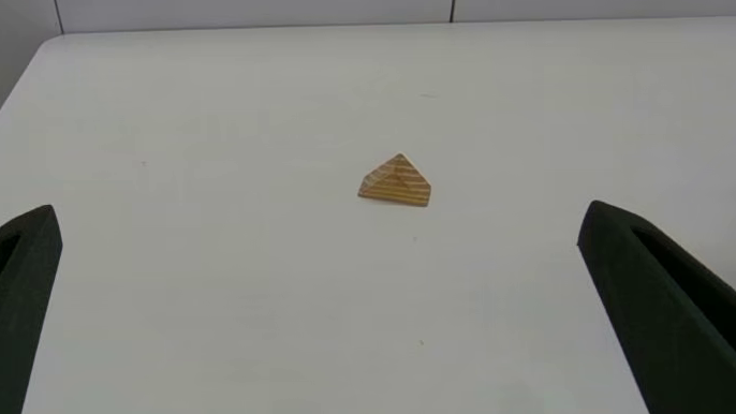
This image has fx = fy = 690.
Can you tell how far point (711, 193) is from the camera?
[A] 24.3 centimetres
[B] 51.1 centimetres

[B] 51.1 centimetres

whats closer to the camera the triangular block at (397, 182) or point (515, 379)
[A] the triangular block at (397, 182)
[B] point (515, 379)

[B] point (515, 379)

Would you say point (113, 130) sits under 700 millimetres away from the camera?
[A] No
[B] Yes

[B] Yes

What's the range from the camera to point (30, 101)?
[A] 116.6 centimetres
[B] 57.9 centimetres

[B] 57.9 centimetres

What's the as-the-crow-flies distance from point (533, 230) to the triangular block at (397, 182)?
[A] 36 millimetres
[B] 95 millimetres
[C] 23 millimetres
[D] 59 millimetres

[B] 95 millimetres

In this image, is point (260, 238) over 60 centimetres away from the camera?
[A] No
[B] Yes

[A] No

